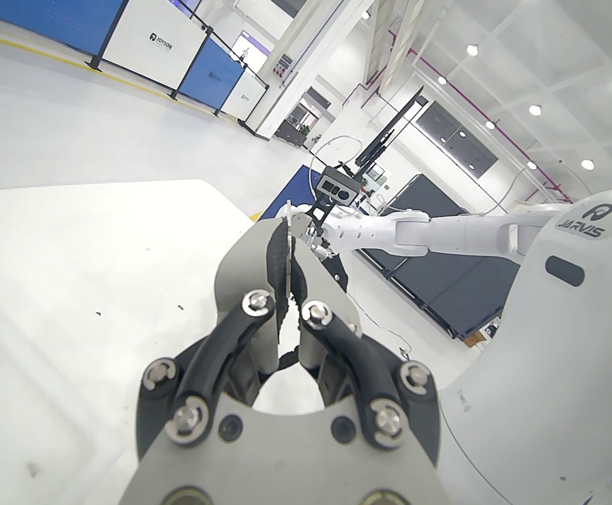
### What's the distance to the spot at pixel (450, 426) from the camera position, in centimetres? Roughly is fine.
About 39 cm.

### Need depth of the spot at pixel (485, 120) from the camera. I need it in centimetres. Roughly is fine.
Its depth is about 607 cm.

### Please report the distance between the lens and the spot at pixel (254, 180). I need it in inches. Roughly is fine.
I'd say 143 in.

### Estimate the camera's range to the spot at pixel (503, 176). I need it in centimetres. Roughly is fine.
Approximately 626 cm.

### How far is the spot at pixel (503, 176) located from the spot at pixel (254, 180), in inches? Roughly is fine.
I'd say 237 in.

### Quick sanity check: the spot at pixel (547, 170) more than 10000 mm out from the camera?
No.

